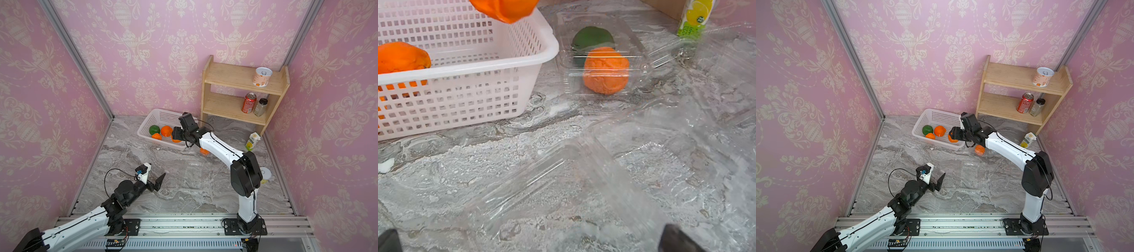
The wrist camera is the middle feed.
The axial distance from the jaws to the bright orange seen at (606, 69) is 27.7cm.
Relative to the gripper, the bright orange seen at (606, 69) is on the right.
